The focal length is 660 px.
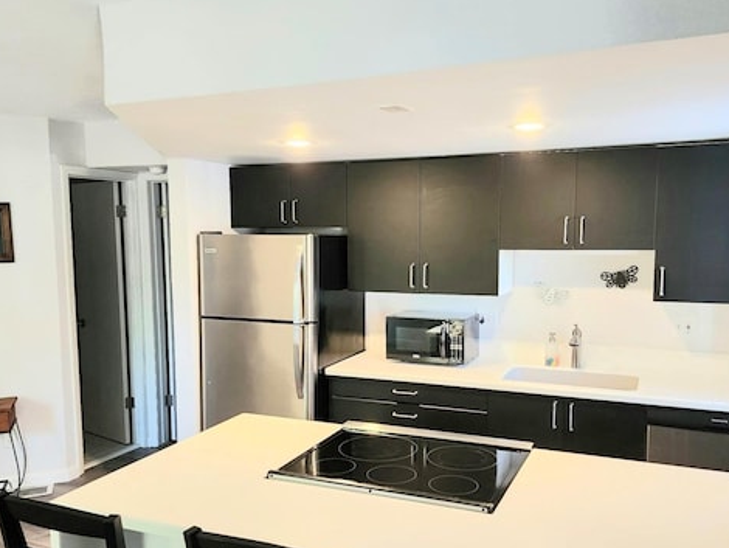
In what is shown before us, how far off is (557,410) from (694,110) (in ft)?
5.18

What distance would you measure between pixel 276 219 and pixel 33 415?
6.87 feet

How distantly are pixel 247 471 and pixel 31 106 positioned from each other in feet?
9.40

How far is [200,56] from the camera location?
2303mm

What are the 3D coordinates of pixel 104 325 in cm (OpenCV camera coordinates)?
(-206, 41, 527)

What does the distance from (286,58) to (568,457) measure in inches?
63.7

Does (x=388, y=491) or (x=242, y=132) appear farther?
(x=242, y=132)

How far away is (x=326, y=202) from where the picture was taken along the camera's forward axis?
4.22 m

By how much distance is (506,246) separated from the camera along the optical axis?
150 inches

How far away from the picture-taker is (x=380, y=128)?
2.98 meters

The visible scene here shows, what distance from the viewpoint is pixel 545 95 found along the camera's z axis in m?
2.33

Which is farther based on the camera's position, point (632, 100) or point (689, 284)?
point (689, 284)

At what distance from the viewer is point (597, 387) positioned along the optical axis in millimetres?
3682

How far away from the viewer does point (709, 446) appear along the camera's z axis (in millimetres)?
3068

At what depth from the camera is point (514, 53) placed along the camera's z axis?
74.0 inches

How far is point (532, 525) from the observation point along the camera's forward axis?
67.0 inches

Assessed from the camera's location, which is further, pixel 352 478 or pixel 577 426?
pixel 577 426

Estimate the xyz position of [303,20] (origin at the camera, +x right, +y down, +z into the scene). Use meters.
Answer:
(-0.19, -0.78, 2.12)

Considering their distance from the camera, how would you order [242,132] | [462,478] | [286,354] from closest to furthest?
[462,478], [242,132], [286,354]

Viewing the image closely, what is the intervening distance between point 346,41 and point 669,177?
2115mm

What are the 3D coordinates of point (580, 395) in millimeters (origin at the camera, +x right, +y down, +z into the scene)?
(1099, 616, 3340)

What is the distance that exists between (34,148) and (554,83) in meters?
3.48

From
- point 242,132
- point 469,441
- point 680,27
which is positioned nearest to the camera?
point 680,27
